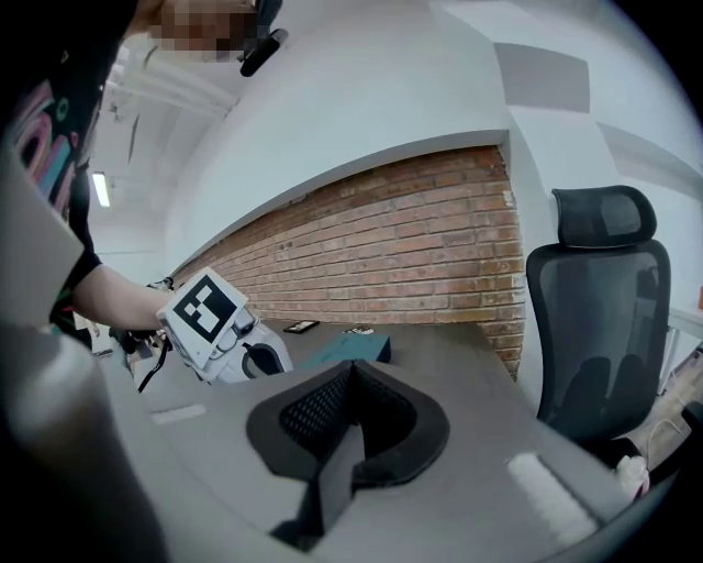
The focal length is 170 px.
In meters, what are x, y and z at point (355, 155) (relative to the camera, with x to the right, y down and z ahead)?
(0.004, -0.455, 0.526)

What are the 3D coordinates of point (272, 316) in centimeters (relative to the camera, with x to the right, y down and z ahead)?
(-53.9, 24.5, 101.8)

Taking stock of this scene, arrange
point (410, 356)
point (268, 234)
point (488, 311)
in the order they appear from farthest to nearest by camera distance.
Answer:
point (268, 234) > point (488, 311) > point (410, 356)

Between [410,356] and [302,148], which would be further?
[302,148]

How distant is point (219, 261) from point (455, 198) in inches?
73.91

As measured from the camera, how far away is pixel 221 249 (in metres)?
1.29

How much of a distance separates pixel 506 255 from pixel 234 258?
5.548ft

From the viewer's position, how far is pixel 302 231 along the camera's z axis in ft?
2.73

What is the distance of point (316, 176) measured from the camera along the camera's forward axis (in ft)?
2.01

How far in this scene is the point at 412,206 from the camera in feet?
1.93

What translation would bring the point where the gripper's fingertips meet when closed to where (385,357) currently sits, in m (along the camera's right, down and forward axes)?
(0.083, 0.141, 0.274)

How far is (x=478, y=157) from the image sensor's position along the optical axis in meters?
0.45

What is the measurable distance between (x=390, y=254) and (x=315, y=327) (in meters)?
0.49

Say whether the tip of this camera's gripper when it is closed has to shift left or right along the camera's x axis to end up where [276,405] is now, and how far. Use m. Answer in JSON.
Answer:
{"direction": "left", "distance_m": 0.025}

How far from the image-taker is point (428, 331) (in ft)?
1.80

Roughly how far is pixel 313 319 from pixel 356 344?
507 millimetres

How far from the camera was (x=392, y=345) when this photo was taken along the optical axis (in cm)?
50.1

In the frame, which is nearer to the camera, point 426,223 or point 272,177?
point 426,223

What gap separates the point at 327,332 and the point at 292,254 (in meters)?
0.47

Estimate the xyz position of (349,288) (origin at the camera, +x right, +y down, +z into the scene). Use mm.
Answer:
(-20, 43, 744)

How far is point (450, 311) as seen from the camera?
568 mm

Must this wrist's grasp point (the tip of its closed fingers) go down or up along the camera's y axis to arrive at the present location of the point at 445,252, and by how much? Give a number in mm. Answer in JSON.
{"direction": "up", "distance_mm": 152}

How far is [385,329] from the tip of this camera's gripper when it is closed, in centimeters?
56.7

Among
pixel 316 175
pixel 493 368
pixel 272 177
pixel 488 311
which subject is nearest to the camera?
pixel 493 368

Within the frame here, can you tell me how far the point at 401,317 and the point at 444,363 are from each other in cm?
30.1

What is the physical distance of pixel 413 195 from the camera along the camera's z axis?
58.1 cm

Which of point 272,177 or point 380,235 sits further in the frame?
point 272,177
